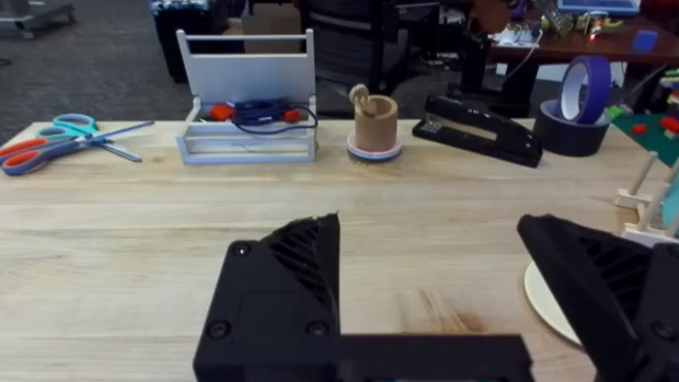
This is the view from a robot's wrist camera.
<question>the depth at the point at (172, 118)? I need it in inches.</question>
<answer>103.3</answer>
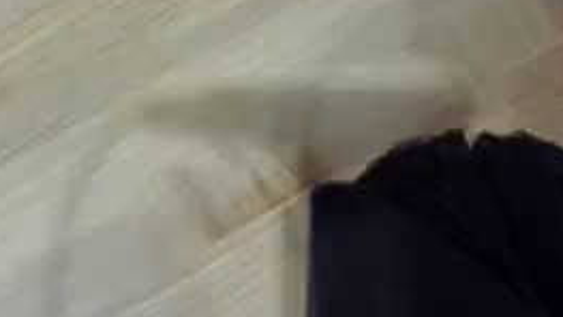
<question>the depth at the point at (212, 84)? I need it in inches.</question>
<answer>16.6</answer>
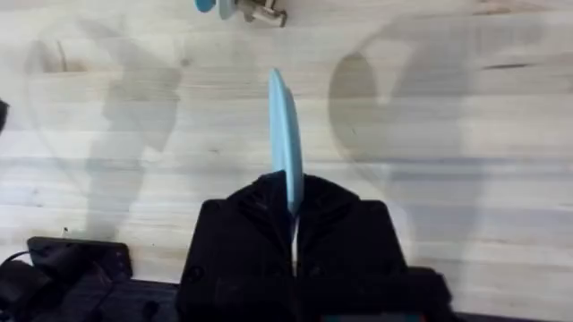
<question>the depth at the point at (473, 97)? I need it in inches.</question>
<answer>15.6</answer>
